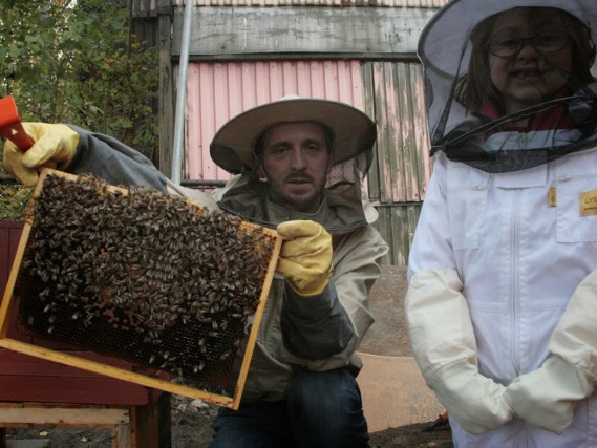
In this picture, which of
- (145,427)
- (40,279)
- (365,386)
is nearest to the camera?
(40,279)

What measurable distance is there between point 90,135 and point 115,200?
0.51m

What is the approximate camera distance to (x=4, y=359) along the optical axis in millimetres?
2310

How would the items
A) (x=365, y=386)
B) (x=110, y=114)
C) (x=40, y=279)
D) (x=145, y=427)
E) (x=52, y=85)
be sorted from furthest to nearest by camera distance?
(x=110, y=114) > (x=52, y=85) > (x=365, y=386) > (x=145, y=427) > (x=40, y=279)

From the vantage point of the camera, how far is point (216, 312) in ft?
6.71

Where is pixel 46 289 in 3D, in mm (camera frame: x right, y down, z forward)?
(-792, 205, 1998)

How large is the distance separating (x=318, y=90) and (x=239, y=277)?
20.1 feet

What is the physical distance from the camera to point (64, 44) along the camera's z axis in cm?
633

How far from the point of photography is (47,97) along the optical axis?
231 inches

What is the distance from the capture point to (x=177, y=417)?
4238 mm

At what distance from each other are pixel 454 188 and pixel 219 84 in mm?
5967

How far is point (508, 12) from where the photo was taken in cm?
219

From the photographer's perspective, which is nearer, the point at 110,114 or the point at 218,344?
the point at 218,344

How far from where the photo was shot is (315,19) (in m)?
7.92

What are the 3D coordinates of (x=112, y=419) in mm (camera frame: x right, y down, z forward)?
(-672, 706, 2291)

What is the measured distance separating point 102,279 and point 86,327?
198mm

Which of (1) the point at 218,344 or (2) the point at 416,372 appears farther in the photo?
(2) the point at 416,372

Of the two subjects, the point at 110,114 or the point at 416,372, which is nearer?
the point at 416,372

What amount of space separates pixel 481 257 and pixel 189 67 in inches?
249

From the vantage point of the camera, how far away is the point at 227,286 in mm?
2004

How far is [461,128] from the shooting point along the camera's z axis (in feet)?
7.40

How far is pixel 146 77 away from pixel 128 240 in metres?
6.13

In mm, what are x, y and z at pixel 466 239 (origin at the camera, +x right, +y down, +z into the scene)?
(579, 54, 2157)
